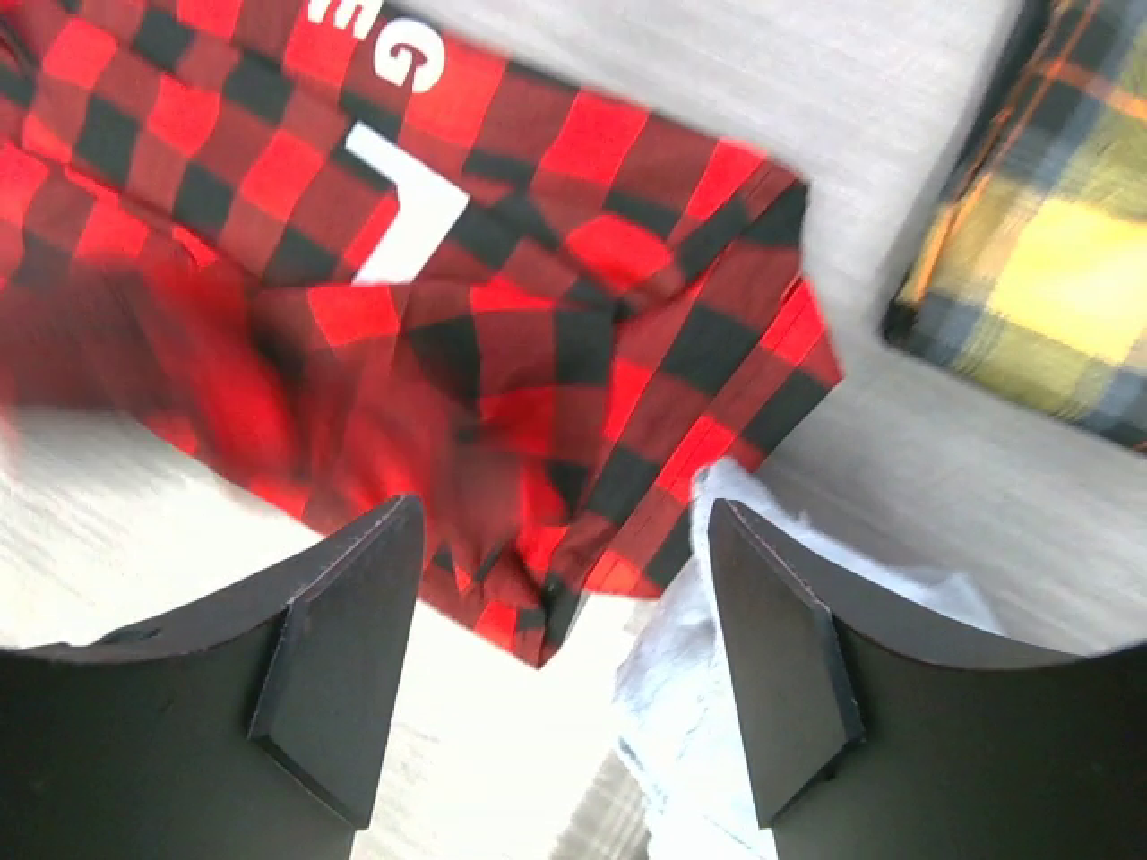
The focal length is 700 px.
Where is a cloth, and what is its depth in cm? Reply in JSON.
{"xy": [348, 196], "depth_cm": 35.8}
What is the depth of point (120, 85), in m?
0.383
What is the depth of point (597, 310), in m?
0.333
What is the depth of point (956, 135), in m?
0.314
